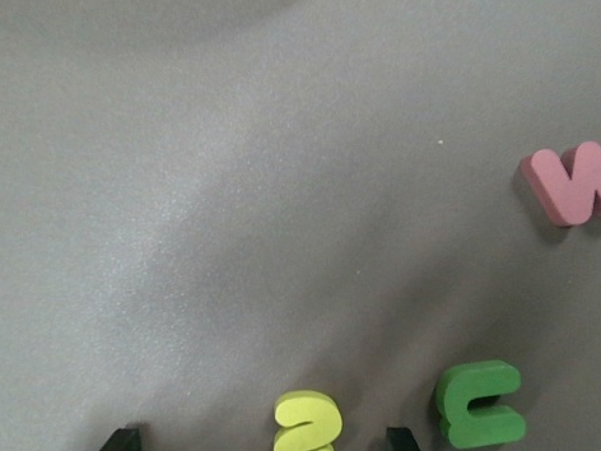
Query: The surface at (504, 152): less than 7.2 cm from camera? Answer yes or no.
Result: no
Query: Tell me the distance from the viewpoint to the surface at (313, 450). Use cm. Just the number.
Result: 14.1
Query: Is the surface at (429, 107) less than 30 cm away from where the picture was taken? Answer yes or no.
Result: yes
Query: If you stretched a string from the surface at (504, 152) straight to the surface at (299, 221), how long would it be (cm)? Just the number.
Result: 6.7
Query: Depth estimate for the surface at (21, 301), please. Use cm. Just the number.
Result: 14.7
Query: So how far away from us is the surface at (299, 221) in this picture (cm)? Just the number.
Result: 15.1
